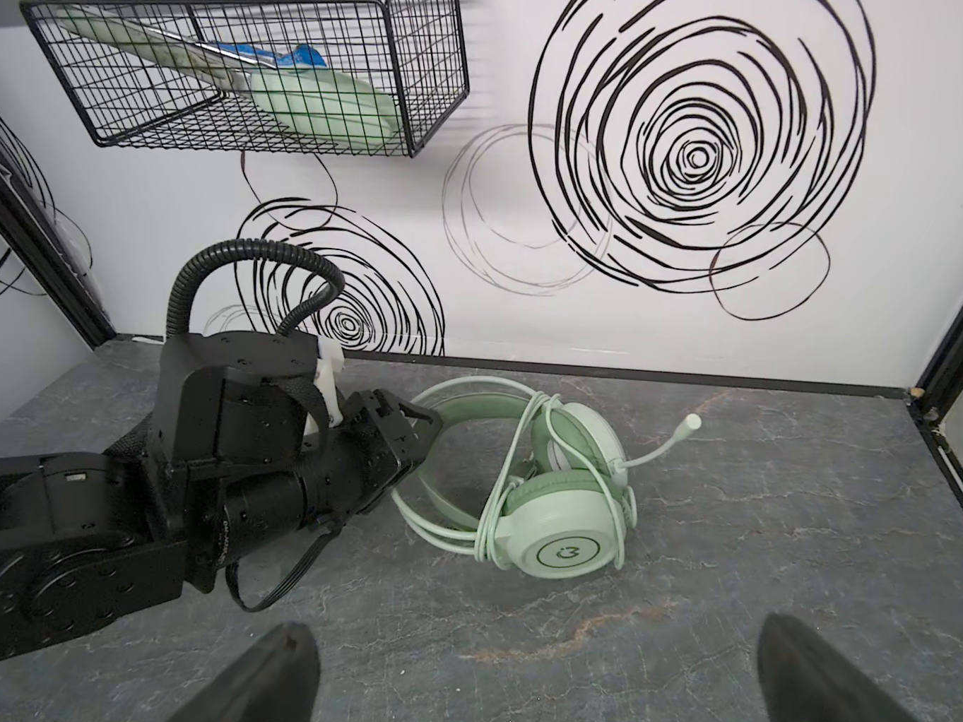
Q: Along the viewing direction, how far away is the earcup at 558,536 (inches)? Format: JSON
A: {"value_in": 13.0}
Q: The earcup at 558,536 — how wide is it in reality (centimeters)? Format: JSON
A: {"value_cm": 8.4}
